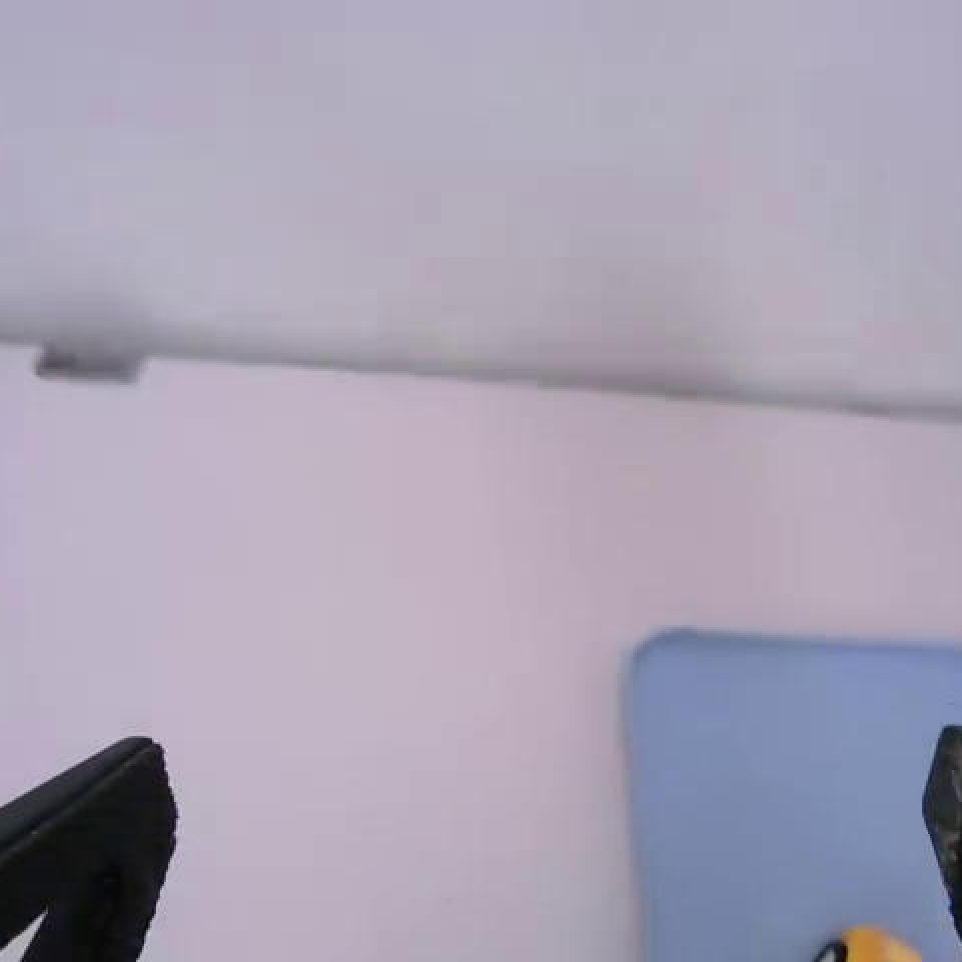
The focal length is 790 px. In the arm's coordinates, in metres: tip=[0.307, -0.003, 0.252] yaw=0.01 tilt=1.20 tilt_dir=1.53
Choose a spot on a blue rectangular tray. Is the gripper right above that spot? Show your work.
Blue rectangular tray: at (830, 750)
Spot straight below the gripper: below the picture
Offset right in the picture ≈ 0.192 m
Offset up in the picture ≈ 0.140 m
Picture right, in the arm's axes = (cos(yaw), sin(yaw)) = (cos(0.01), sin(0.01)) = (1.000, 0.010)
Picture up, in the arm's axes = (-sin(yaw), cos(yaw)) = (-0.010, 1.000)
Move = offset right * picture right + offset up * picture up = 0.192 * (1.000, 0.010) + 0.140 * (-0.010, 1.000) = (0.191, 0.142) m
Goal = tip + move = (0.307, -0.003) + (0.191, 0.142) = (0.498, 0.139) m
Distance to move = sqrt(0.191^2 + 0.142^2) = 0.238 m
Lined up (within 0.02 m)? 0.238 >= 0.02, so no
